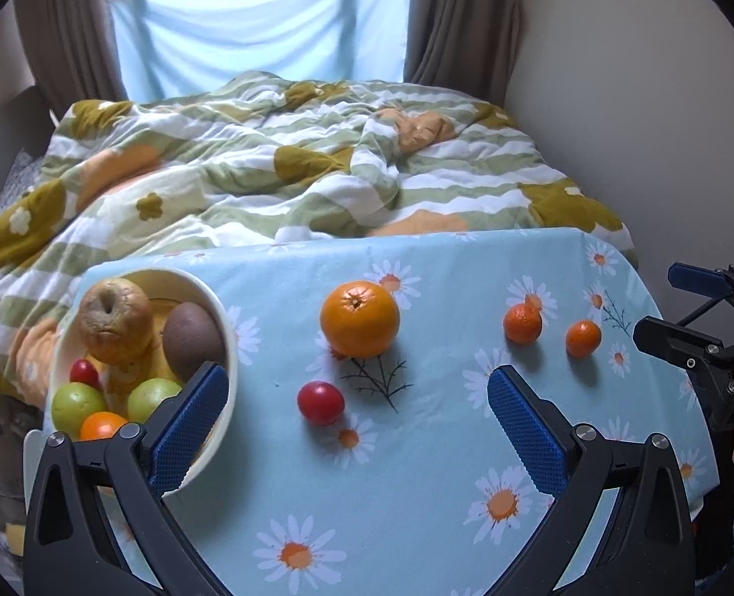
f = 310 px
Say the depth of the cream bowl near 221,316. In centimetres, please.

21 centimetres

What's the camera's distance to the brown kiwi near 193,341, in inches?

8 inches

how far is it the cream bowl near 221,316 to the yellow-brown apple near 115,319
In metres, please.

0.09 metres

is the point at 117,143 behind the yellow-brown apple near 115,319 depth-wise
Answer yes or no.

yes

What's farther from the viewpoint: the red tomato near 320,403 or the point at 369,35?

the point at 369,35

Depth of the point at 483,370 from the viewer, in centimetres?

24 centimetres

